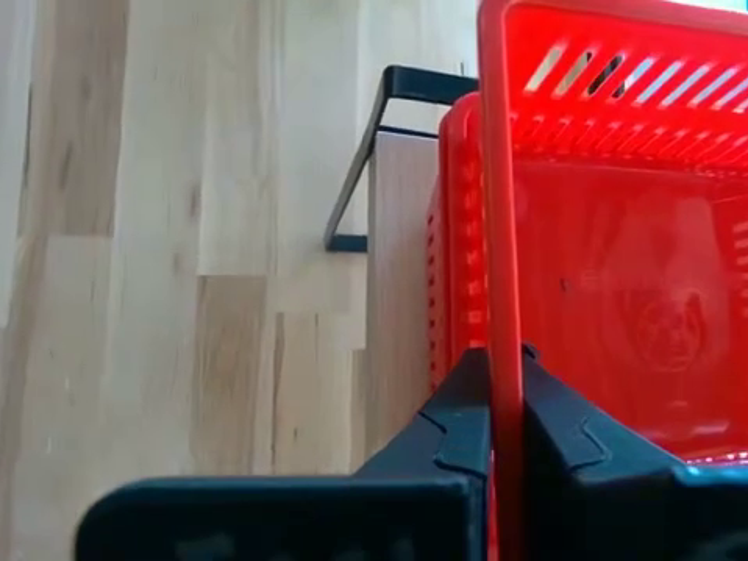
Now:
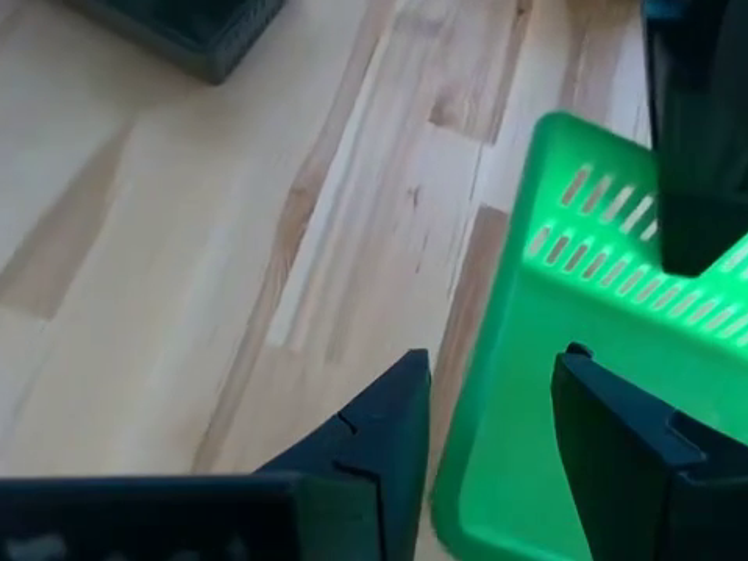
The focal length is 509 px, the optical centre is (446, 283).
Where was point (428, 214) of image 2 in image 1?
out of view
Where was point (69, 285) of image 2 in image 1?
out of view
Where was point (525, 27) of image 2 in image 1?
out of view
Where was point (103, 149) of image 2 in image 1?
out of view
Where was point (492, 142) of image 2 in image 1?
out of view
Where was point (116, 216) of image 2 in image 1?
out of view
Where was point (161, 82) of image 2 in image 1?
out of view
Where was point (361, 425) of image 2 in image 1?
on the gripper
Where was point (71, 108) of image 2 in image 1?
out of view
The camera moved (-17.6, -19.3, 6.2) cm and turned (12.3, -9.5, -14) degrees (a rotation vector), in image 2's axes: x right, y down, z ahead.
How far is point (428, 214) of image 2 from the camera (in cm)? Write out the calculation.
Match in image 1: out of view, so can't triangulate
Depth ≈ 29.6 cm
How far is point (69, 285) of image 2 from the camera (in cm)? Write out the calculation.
Match in image 1: out of view, so can't triangulate
Depth ≈ 24.2 cm
